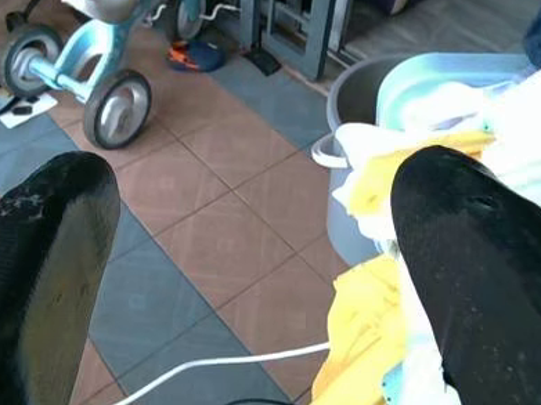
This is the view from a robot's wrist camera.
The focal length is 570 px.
Please determine how far apart the surface at (526, 261) and the surface at (109, 234) are. Give it in cm. A rough figure will do.
around 7 centimeters
I need to know if the surface at (109, 234) is closer than 20 centimeters to the camera.
yep
Work out which of the surface at (526, 261) and the surface at (224, 183) is closer to the camera.
the surface at (526, 261)
Along the viewing direction, how far away is the surface at (287, 163) in cm? A rough figure will do.
around 116 centimeters
Where along the depth axis is the surface at (540, 154), counting from the camera in cm? A rough figure will do.
around 22 centimeters
how far away is the surface at (540, 154) from the surface at (478, 212)
Give it in cm. A rough figure will do.
around 16 centimeters
